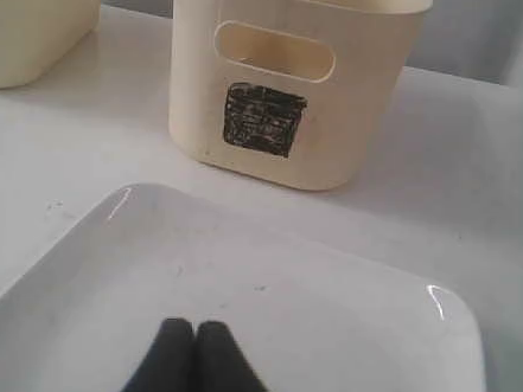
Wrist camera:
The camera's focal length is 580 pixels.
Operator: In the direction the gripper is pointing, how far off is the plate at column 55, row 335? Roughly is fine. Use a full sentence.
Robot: Along the gripper's pointing direction, the plate at column 55, row 335 lies ahead of the fingertips by 18 centimeters.
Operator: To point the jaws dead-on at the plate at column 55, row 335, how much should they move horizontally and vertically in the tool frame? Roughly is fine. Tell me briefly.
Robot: You'd move 8 centimeters to the left and 11 centimeters down.
